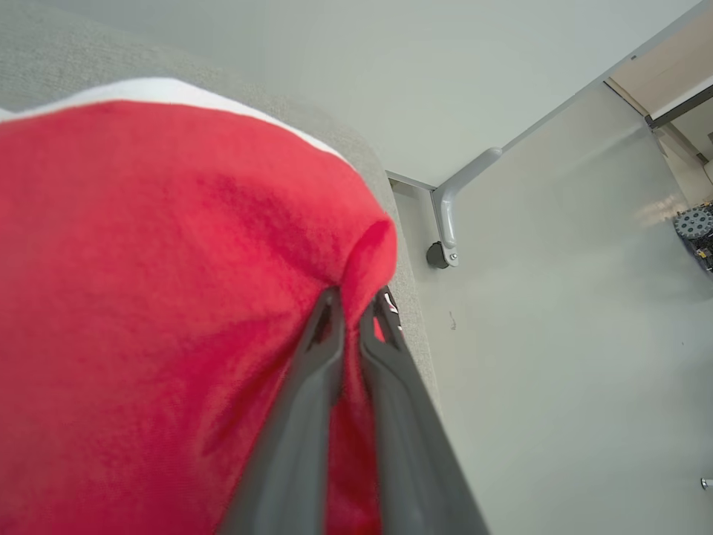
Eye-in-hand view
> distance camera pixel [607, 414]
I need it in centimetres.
~128.2 centimetres
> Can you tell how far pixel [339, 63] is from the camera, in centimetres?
~56.9 centimetres
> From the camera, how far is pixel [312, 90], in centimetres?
~60.6 centimetres
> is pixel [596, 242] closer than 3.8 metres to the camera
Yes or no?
yes
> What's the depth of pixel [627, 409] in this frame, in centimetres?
~136.4 centimetres
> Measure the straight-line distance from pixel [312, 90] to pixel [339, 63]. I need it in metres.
~0.065 metres
